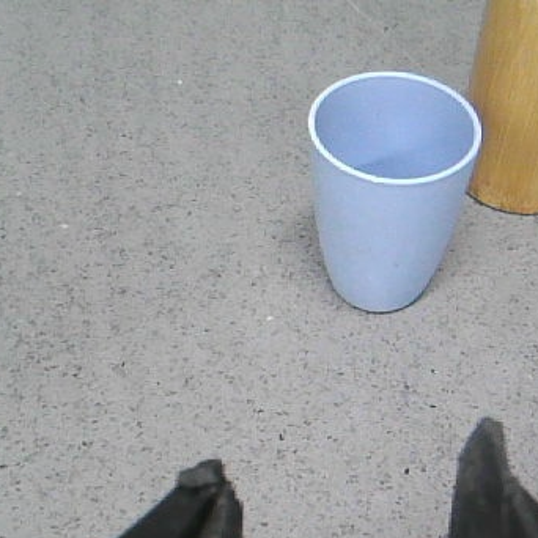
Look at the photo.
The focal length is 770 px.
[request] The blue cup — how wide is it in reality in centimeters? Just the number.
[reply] 6.8
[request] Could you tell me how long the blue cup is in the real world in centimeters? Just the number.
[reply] 11.8
